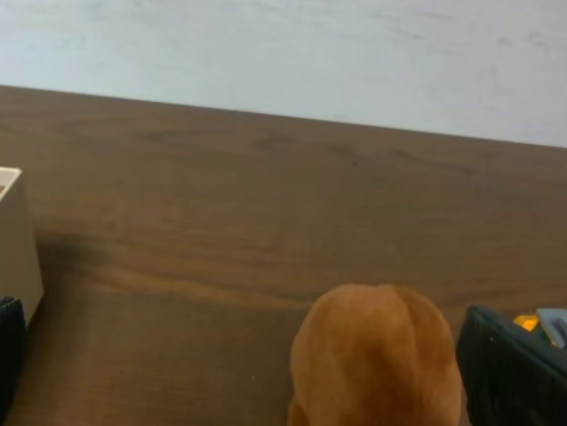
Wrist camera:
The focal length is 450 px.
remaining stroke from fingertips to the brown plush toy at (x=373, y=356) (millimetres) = 76
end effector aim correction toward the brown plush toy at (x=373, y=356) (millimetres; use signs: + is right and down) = [+61, +85]
